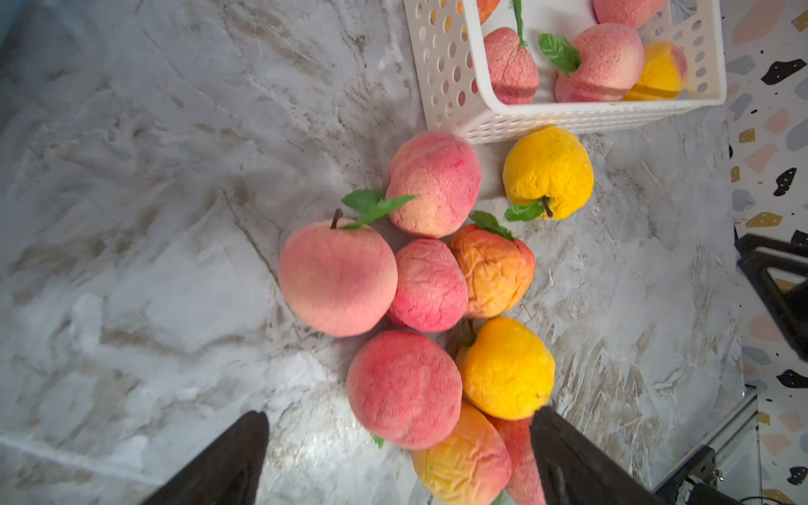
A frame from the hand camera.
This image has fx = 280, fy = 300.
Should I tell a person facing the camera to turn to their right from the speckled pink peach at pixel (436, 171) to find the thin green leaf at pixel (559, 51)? No
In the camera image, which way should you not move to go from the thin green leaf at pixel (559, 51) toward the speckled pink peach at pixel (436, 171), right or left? Right
